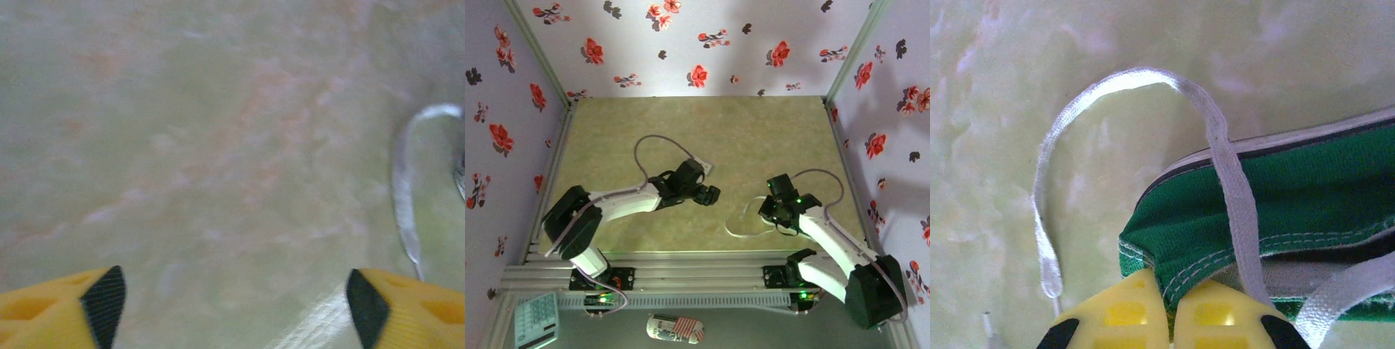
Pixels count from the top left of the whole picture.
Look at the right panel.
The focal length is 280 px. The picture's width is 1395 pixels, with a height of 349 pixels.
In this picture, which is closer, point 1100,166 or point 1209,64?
point 1209,64

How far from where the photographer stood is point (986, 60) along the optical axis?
0.142 m

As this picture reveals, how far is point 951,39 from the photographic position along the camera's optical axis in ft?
0.477

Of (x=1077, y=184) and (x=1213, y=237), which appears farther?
(x=1077, y=184)

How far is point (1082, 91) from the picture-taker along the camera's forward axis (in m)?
0.133

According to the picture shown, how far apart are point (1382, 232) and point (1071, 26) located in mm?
148

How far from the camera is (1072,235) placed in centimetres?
14.8

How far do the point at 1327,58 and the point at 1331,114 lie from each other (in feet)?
0.069

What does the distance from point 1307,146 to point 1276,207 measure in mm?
23

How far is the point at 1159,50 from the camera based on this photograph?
0.120 metres

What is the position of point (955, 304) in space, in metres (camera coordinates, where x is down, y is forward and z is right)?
(0.083, 0.179, -0.134)

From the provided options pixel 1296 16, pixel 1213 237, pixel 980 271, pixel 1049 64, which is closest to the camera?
pixel 1213 237

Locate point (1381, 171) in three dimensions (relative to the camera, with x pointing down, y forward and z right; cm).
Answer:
(-0.1, 9.2, 7.1)

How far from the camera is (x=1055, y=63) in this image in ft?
0.438

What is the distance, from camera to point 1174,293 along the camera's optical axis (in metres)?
0.074

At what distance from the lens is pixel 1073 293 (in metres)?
0.155

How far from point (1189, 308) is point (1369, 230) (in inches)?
2.59
